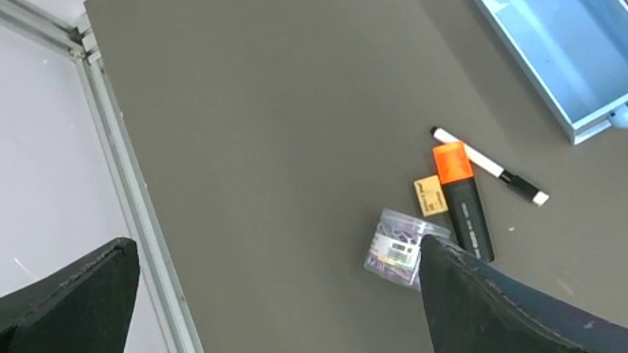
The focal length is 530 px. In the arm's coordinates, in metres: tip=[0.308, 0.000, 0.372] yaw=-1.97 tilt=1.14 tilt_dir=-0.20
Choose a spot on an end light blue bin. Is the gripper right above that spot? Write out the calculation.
End light blue bin: pixel (587, 53)
Where the gripper would land: (439, 285)
Gap right in the image: about 0.134 m
Gap up in the image: about 0.189 m
Image right, in the arm's axes = (cos(yaw), sin(yaw)) = (cos(-1.97), sin(-1.97)) = (-0.389, -0.921)
Image up, in the arm's axes = (-sin(yaw), cos(yaw)) = (0.921, -0.389)
Move = gap right * image right + gap up * image up = 0.134 * (-0.389, -0.921) + 0.189 * (0.921, -0.389) = (0.122, -0.197) m
Target = tip + move = (0.308, 0.000) + (0.122, -0.197) = (0.430, -0.197) m
Length of the move = sqrt(0.122^2 + (-0.197)^2) = 0.232 m
Lined up (within 0.02 m)? 0.232 >= 0.02, so no
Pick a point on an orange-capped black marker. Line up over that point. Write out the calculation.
Orange-capped black marker: pixel (451, 160)
Where the gripper would land: (439, 285)
Gap right in the image: about 0.020 m
Gap up in the image: about 0.105 m
Image right, in the arm's axes = (cos(yaw), sin(yaw)) = (cos(-1.97), sin(-1.97)) = (-0.389, -0.921)
Image up, in the arm's axes = (-sin(yaw), cos(yaw)) = (0.921, -0.389)
Move = gap right * image right + gap up * image up = 0.020 * (-0.389, -0.921) + 0.105 * (0.921, -0.389) = (0.089, -0.059) m
Target = tip + move = (0.308, 0.000) + (0.089, -0.059) = (0.397, -0.059) m
Length of the move = sqrt(0.089^2 + (-0.059)^2) = 0.107 m
Lined up before the move (within 0.02 m)? 0.107 >= 0.02, so no
